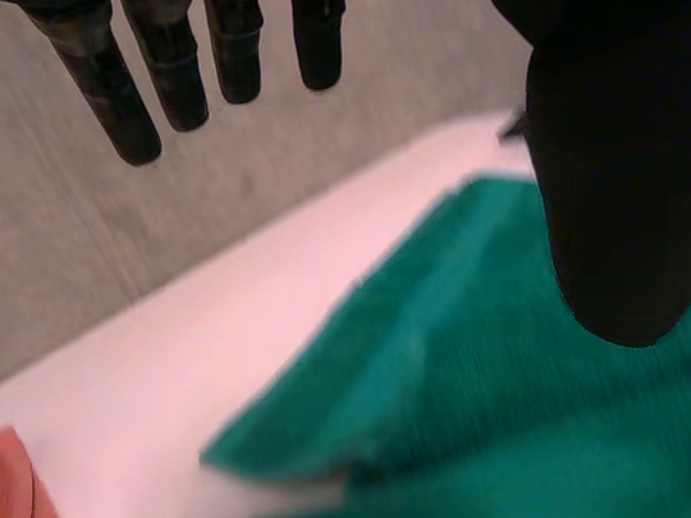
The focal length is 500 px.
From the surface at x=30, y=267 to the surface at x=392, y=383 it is forty-eight centimetres.
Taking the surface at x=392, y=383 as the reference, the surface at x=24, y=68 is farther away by twenty-four centimetres.
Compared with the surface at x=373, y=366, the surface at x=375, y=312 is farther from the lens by five centimetres.
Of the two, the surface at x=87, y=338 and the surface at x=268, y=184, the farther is the surface at x=268, y=184.
